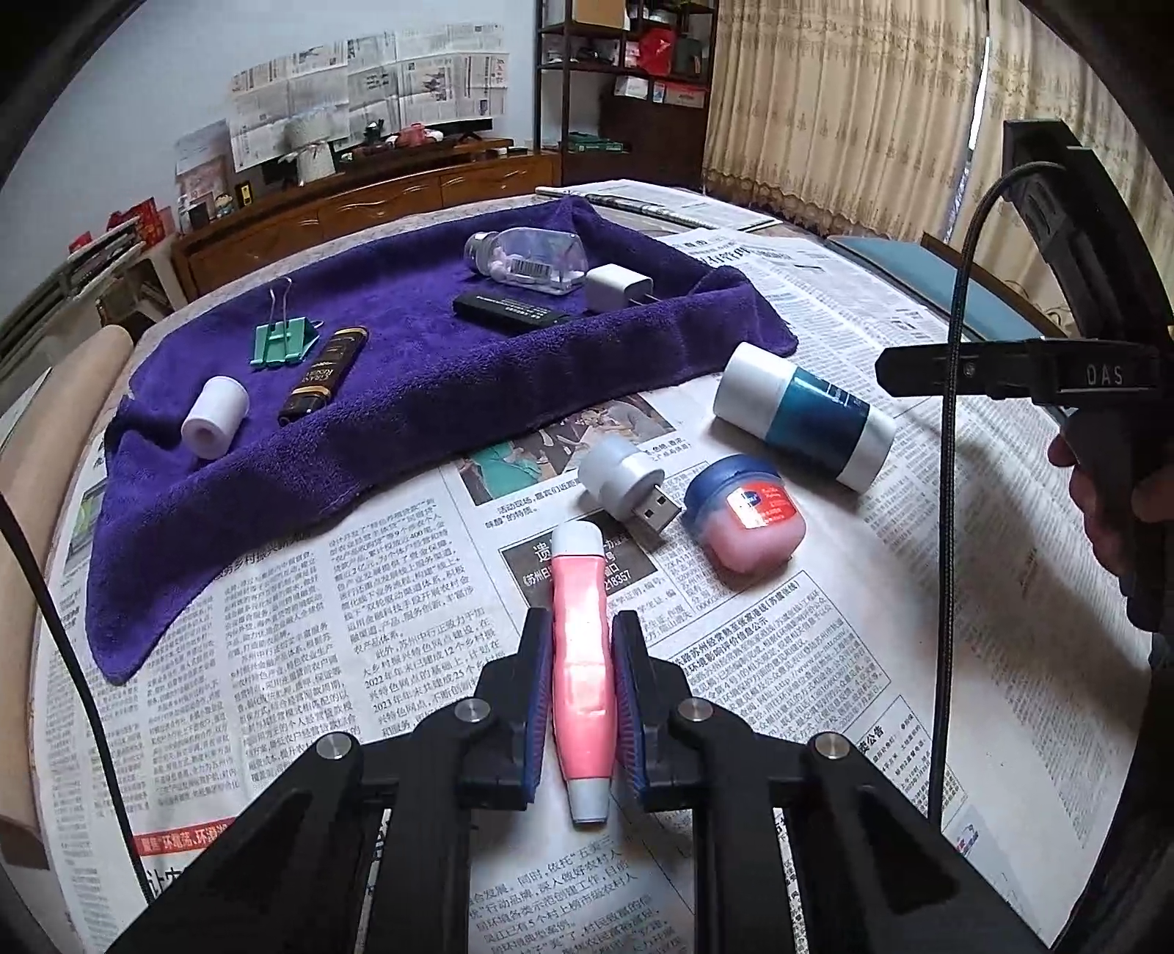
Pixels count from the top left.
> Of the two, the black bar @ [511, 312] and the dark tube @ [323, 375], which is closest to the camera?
dark tube
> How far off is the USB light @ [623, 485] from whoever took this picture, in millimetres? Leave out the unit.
142
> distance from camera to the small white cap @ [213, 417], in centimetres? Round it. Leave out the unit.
15
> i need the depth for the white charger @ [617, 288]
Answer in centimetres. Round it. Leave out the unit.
22
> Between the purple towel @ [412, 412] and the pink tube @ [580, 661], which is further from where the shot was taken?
purple towel
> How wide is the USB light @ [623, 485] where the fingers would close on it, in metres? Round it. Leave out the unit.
0.02
